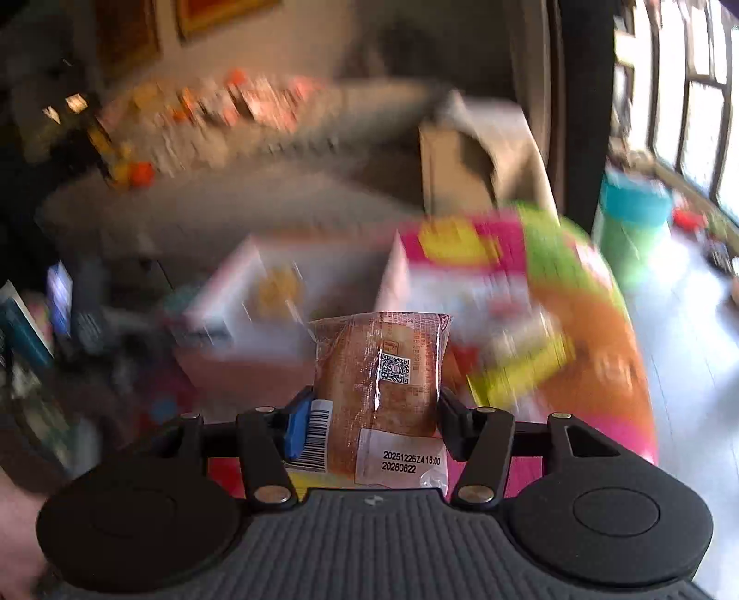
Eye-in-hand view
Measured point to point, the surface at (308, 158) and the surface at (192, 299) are 95.2cm apart.
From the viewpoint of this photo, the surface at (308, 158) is 121.0cm away.
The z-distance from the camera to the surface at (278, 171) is 113.5cm.
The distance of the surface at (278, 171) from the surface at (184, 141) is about 84.5cm.
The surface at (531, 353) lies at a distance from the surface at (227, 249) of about 96.6cm.
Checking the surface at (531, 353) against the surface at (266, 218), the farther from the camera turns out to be the surface at (266, 218).
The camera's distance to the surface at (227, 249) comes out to 100.4cm.
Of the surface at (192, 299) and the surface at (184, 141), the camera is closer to the surface at (192, 299).
